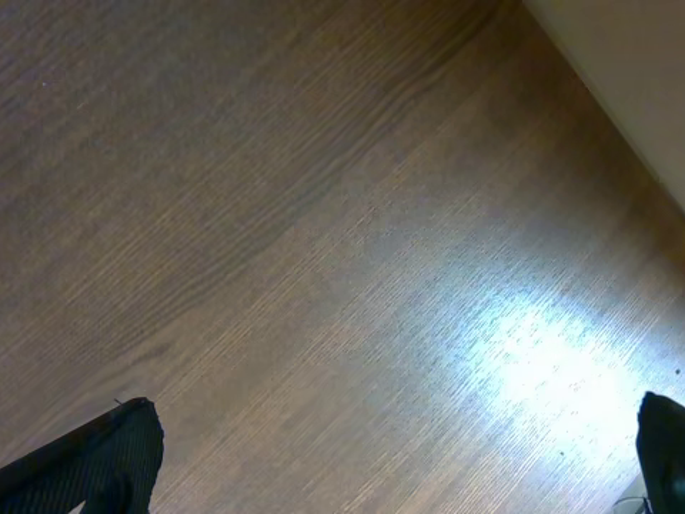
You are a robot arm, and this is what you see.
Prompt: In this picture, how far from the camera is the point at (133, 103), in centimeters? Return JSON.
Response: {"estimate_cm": 32.1}

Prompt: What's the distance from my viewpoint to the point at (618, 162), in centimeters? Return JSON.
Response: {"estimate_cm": 38.2}

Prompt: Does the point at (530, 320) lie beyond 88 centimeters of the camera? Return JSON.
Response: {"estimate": false}

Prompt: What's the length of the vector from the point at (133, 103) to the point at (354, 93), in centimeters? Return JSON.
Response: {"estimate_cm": 15.1}

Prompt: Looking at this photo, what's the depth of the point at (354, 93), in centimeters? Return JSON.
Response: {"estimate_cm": 34.3}

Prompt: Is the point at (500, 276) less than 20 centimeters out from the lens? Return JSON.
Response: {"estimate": false}

